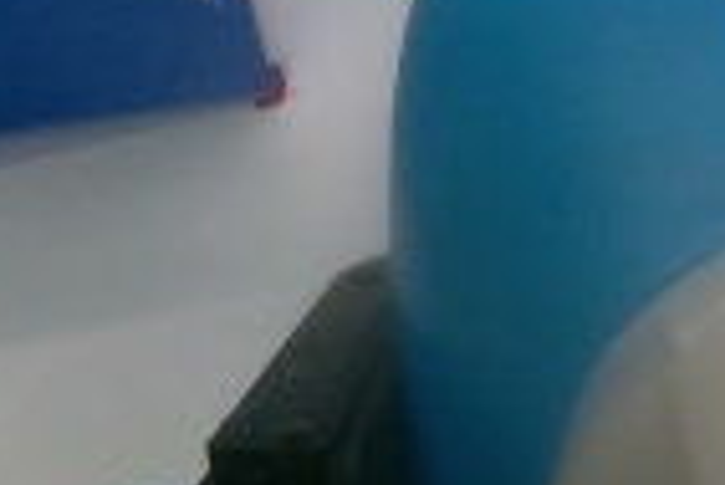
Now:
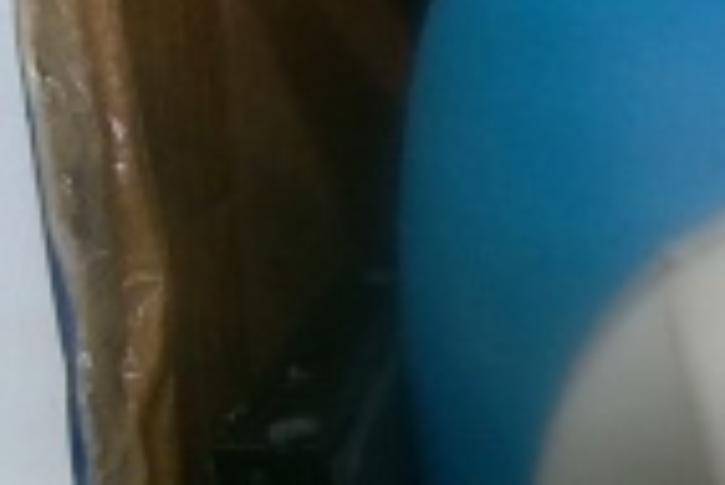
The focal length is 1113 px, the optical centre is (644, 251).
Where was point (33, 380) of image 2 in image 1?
out of view
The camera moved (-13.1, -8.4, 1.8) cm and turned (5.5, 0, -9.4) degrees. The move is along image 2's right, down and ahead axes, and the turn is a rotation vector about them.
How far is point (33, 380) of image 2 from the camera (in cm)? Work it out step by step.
In image 1: out of view, so can't triangulate
Depth by eye ≈ 25.6 cm
